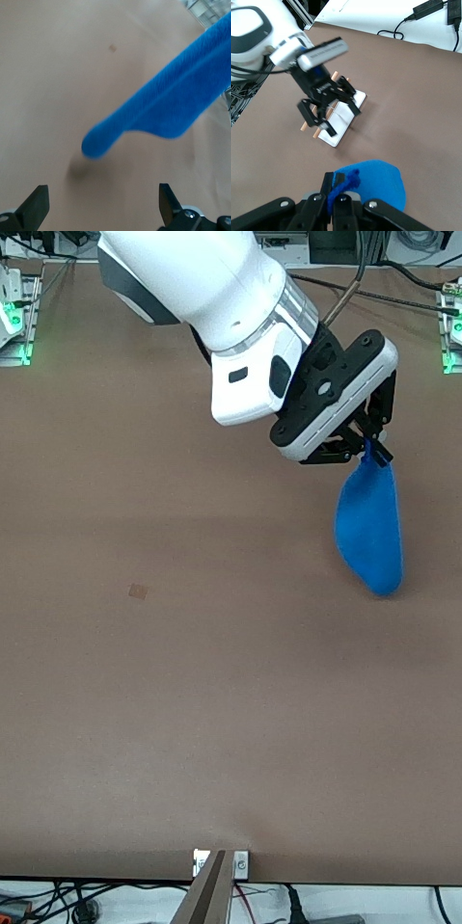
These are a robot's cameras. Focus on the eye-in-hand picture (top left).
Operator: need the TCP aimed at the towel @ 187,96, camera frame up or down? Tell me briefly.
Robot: Up, in the camera frame.
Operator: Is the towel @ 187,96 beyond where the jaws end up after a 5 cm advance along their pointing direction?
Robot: yep
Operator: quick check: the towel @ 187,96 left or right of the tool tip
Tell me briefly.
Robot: The towel @ 187,96? right.
